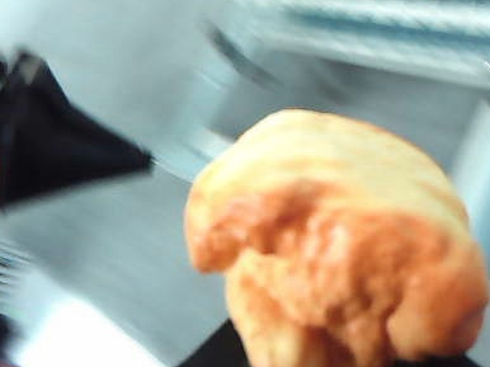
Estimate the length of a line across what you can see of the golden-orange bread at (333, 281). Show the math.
Physical span ≈ 3.9 cm
Edge pixels: (237, 331), (467, 213)
Span in pixels = √((467 − 237)² + (331 − 213)²) = 259 px
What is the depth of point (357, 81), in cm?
45.5
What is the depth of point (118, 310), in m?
0.48
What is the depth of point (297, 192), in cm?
7.9
